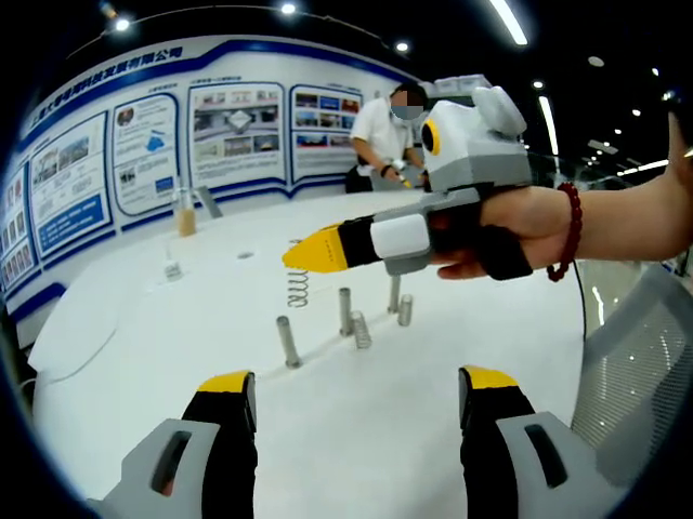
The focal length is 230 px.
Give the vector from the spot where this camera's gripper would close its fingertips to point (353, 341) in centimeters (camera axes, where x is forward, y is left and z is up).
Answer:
(12.9, 0.2, -2.6)

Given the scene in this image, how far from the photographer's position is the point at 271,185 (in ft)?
6.870

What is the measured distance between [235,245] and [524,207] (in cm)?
59.1

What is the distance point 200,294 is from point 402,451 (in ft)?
1.193

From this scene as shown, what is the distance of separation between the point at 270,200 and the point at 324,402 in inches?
89.30

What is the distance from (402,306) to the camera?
0.277m

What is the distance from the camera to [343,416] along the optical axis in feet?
0.519

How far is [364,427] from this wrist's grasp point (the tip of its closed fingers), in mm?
78

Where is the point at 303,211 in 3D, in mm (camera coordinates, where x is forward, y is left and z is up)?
(877, 191, 212)

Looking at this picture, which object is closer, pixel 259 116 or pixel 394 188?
pixel 394 188

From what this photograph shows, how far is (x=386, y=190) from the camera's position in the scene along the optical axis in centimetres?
149.6

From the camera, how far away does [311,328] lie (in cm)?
26.5

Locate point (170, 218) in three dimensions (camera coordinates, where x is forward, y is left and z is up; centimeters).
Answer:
(155.2, 162.4, 41.3)

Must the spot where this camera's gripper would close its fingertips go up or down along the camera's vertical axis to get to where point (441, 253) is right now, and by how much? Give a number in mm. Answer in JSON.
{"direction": "up", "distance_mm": 67}

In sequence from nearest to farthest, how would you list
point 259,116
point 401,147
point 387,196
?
1. point 387,196
2. point 401,147
3. point 259,116

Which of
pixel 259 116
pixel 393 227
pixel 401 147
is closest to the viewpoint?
pixel 393 227

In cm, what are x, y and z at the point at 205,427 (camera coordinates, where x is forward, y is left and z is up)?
(5.4, 5.3, -5.8)

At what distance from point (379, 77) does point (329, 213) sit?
279.3cm

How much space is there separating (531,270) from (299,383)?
8.55 inches

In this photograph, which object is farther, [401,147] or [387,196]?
[401,147]

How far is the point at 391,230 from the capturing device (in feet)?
0.389

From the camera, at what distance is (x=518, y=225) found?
11.8 cm

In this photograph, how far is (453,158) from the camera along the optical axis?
120mm

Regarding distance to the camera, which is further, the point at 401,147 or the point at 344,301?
the point at 401,147

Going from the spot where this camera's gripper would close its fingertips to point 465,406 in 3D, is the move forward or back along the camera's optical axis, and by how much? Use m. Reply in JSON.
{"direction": "back", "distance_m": 0.041}

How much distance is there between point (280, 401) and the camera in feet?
0.556

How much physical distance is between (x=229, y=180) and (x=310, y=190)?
0.906 m
